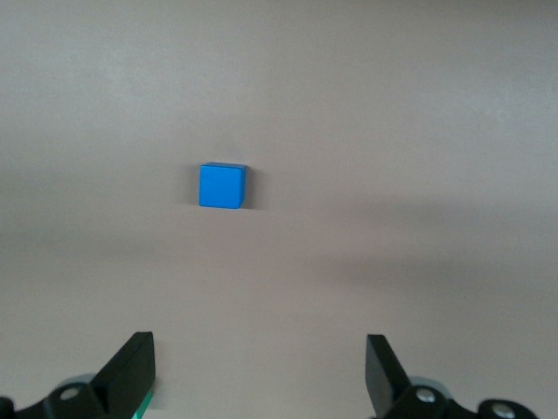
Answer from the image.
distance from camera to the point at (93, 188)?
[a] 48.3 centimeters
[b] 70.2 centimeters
a

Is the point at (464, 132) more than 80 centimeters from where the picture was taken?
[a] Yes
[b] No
b

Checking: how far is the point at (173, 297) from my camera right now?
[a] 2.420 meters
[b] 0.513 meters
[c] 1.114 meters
b

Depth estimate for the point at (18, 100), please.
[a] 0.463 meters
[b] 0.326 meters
a

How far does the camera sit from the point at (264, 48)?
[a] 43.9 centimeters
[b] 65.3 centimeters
a

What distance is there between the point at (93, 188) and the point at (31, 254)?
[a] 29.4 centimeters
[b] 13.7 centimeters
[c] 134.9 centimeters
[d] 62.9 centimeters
b

